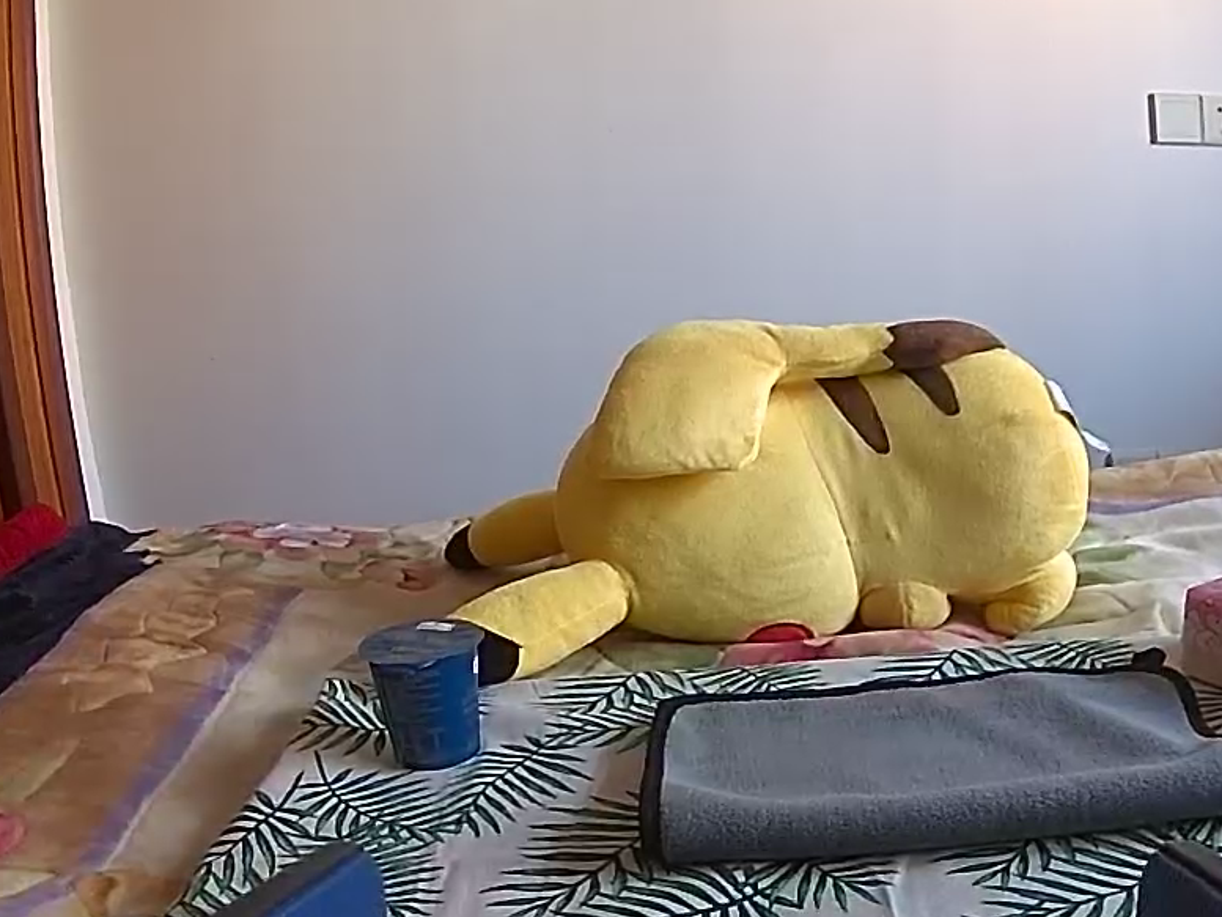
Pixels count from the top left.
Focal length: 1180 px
Q1. When the yellow plush toy is pulled away from the blue cup, which side of the yellow plush toy goes first, left or right?
A1. right

Q2. If the image were rotated 90 degrees clockwise, would the yellow plush toy be above or below the blue cup?
A2. below

